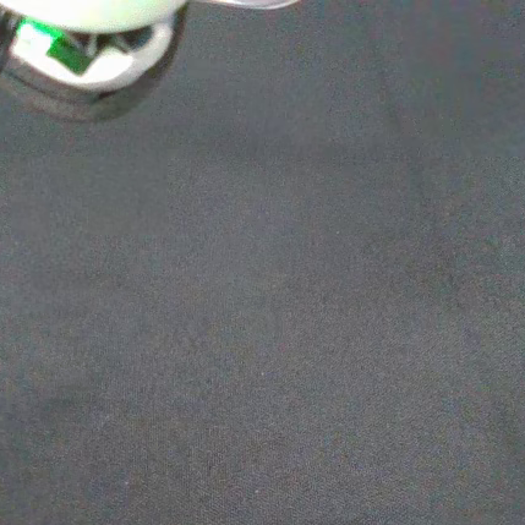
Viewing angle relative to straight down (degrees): 44
